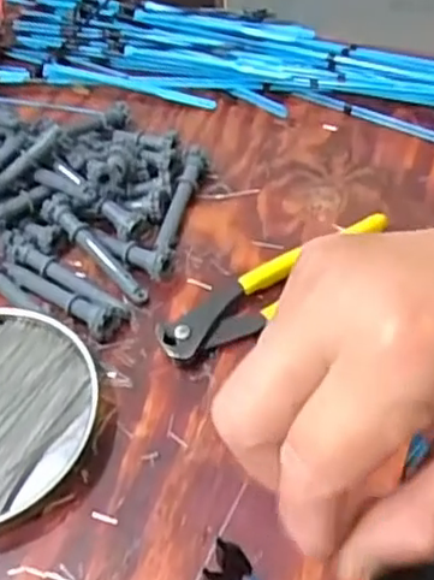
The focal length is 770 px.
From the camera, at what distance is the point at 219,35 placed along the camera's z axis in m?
0.62

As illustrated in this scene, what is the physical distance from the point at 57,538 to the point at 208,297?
0.535 ft

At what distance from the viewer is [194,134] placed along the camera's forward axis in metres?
0.59

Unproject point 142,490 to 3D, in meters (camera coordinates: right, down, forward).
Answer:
(-0.038, 0.102, 0.404)

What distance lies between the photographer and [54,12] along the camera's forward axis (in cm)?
69.6

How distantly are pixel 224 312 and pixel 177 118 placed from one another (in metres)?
0.21

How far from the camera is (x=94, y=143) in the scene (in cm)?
57.0

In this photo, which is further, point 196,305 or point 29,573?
point 196,305

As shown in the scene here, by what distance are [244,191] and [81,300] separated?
0.14m

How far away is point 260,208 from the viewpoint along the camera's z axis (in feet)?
1.72

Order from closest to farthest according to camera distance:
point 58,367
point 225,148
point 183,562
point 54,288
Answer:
point 183,562, point 58,367, point 54,288, point 225,148

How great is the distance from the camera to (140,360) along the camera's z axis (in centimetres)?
45.6

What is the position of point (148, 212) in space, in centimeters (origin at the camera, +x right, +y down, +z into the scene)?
(-4.7, -5.3, 51.9)

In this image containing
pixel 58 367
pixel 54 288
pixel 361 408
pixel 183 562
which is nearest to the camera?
pixel 361 408

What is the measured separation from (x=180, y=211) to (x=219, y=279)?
0.206ft

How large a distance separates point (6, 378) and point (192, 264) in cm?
13.8

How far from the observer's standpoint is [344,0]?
0.63 meters

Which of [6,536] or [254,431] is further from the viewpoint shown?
[6,536]

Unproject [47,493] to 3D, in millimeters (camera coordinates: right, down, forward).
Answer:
(-87, 104, 405)

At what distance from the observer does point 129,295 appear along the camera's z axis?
48.3 cm

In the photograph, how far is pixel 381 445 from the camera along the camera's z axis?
178 mm

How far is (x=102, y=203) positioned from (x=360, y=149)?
0.631ft

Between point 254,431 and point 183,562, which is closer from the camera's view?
point 254,431
